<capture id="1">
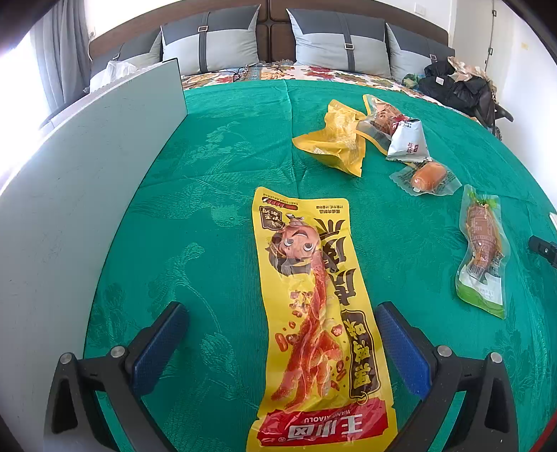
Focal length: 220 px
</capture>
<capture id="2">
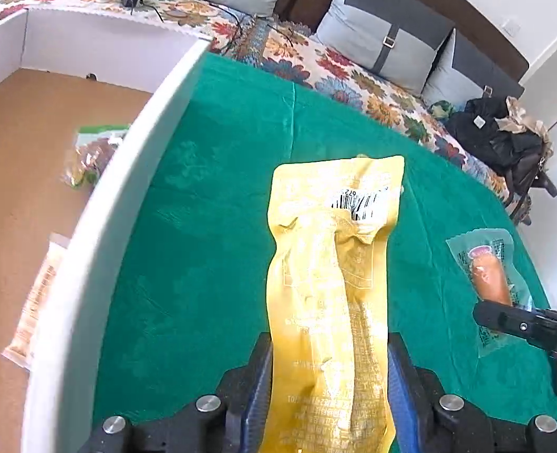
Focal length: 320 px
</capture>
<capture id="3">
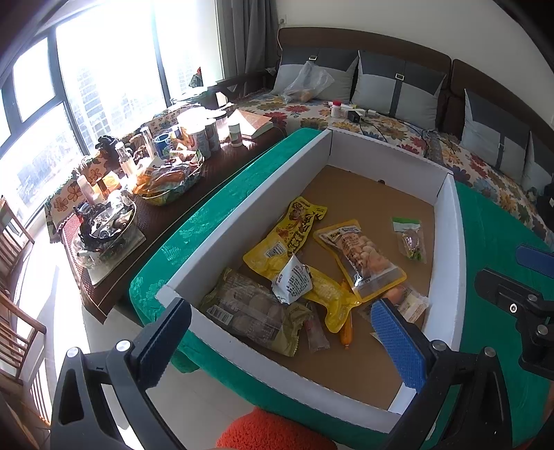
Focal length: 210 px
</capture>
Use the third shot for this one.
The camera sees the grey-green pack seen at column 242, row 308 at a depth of two hundred forty millimetres.
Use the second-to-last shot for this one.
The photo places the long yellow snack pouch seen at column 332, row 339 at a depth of one hundred three millimetres.
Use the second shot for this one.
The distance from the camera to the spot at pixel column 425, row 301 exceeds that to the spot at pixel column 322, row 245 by two hundred fifty-eight millimetres.
